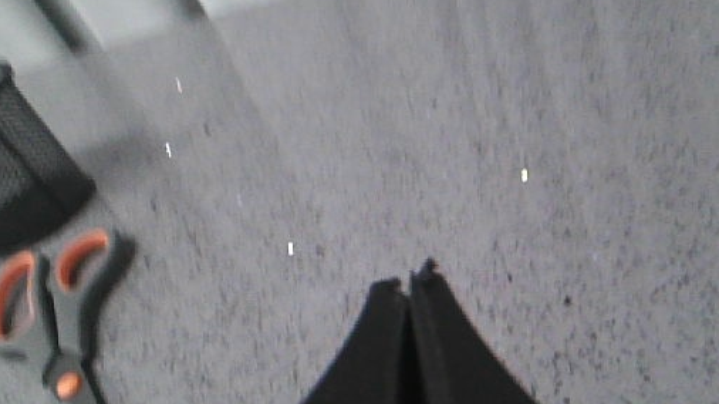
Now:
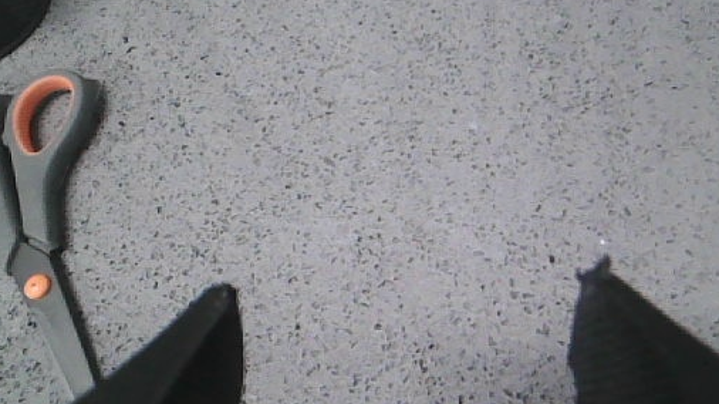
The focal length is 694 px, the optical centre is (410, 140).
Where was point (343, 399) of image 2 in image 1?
out of view
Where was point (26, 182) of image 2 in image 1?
[64, 313]
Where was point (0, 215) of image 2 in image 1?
[40, 339]
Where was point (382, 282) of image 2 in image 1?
hidden
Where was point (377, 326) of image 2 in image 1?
hidden
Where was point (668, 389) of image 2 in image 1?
on the gripper
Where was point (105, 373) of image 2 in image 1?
out of view
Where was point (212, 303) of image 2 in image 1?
on the gripper
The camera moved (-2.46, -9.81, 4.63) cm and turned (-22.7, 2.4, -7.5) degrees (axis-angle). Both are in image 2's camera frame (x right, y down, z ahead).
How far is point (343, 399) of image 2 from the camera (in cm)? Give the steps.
Match in image 1: out of view, so can't triangulate
Depth by eye ≈ 24.1 cm
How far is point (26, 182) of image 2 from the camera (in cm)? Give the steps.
Match in image 1: (64, 313)
Lens distortion: small
Without the rotation = (64, 313) rotated by (22.7, -2.4, 7.5) degrees = (27, -14)
Disparity in y = -14 - 182 = -196 px
Pixels from centre = -14 - 140 = -154 px
Depth = (focal length × move down - pixels from centre × move ahead) / disparity = (694 × (-9.81) - (-154) × 4.63) / (-196) = (-6808.14 - (-713.02)) / (-196) = -6095.12 / (-196) = 31.1 cm
